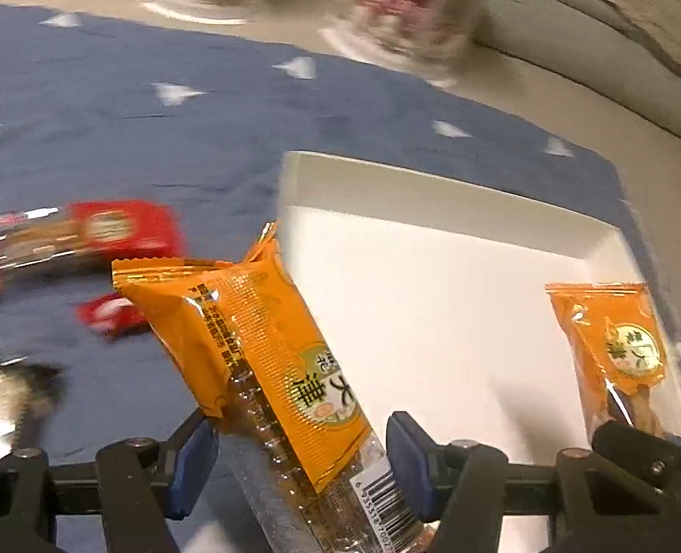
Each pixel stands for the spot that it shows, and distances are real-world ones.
Query: Distance, pixel x=210, y=243 to pixel x=33, y=500? Roughly is fine.
Result: 29 centimetres
Query: Is it pixel x=33, y=500 or pixel x=446, y=151 that's farther from the camera?
Result: pixel x=446, y=151
Query: which of pixel x=210, y=243 and pixel x=70, y=419 does the camera see from farther away
Result: pixel x=210, y=243
Query: What is the distance between the camera and pixel x=593, y=233? Roughly is fine.
Result: 46 centimetres
Query: Camera distance of pixel x=53, y=54? Roughly is fine.
Result: 41 centimetres
Query: How much is the distance from pixel x=428, y=384 to pixel x=70, y=419? Roughly is fine.
Result: 23 centimetres
Query: How far is it from pixel x=593, y=233 over to pixel x=446, y=151? Roughly is fine.
Result: 17 centimetres
Query: From the camera, how far is pixel x=428, y=384? Roughly is fine.
Result: 34 centimetres
